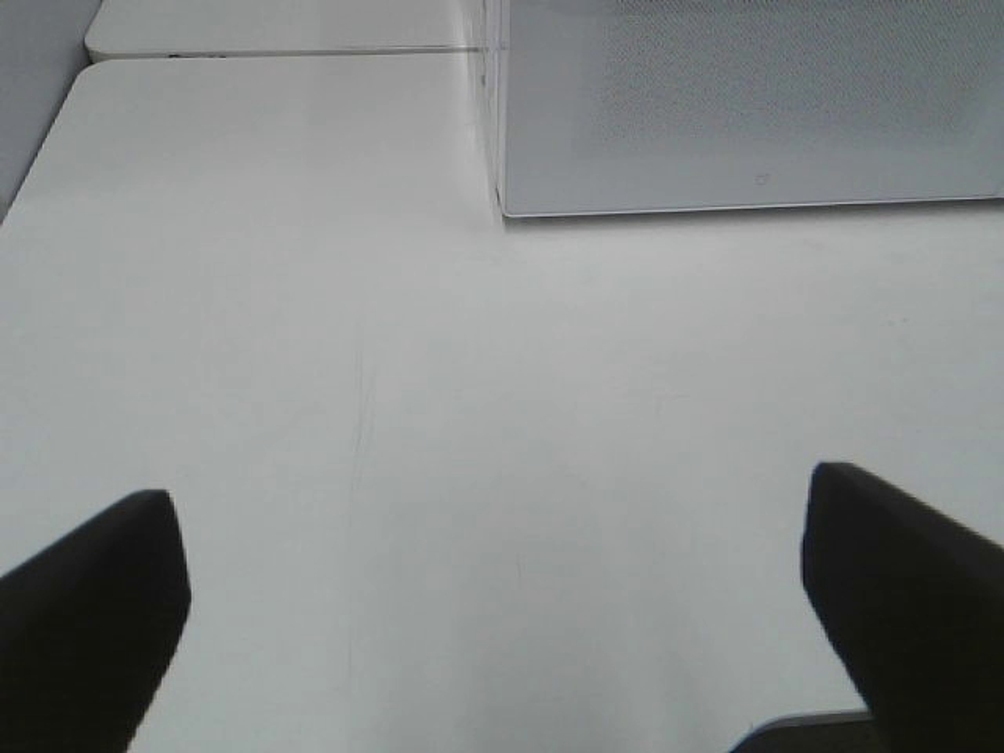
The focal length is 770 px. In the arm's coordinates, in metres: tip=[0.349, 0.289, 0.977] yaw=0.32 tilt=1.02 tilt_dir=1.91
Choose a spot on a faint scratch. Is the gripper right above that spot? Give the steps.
Faint scratch: pixel (361, 425)
Spot straight below the gripper: below the picture
Gap right in the picture ≈ -0.079 m
Gap up in the picture ≈ 0.188 m
Picture right, in the arm's axes = (cos(yaw), sin(yaw)) = (cos(0.32), sin(0.32)) = (0.949, 0.315)
Picture up, in the arm's axes = (-sin(yaw), cos(yaw)) = (-0.315, 0.949)
Move = gap right × picture right + gap up × picture up = -0.079 × (0.949, 0.315) + 0.188 × (-0.315, 0.949) = (-0.134, 0.154) m
Target = tip + move = (0.349, 0.289) + (-0.134, 0.154) = (0.215, 0.443) m
Distance to move = √((-0.134)² + 0.154²) = 0.204 m
Lined up (within 0.02 m)? 0.204 ≥ 0.02, so no
